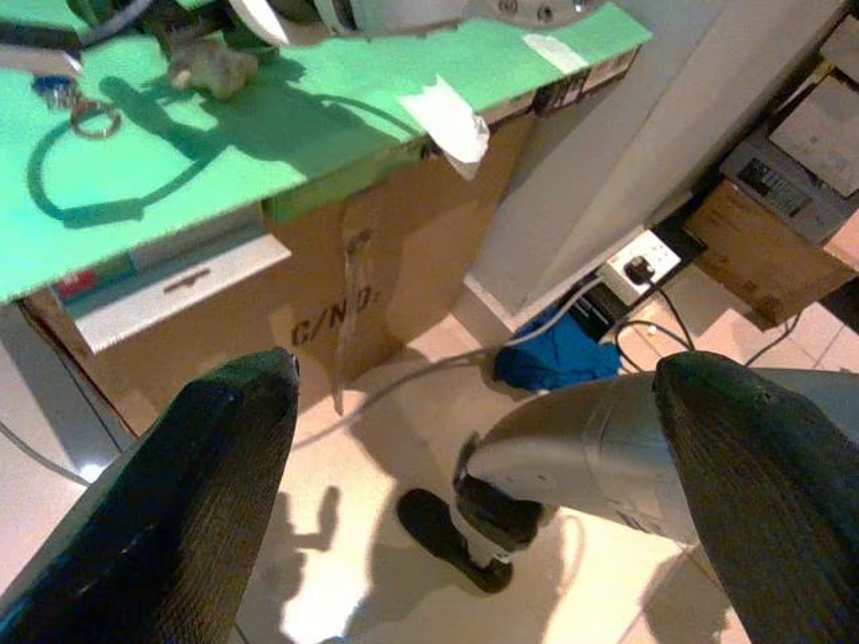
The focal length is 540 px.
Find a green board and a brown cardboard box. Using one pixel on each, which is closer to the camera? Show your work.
Green board: at (192, 157), depth ≈ 27.8 cm
Brown cardboard box: at (795, 264), depth ≈ 103.3 cm
Comparison: 27.8 < 103.3
Closer: green board
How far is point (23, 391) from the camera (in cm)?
72.7
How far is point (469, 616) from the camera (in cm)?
75.9
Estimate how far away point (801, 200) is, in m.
0.960
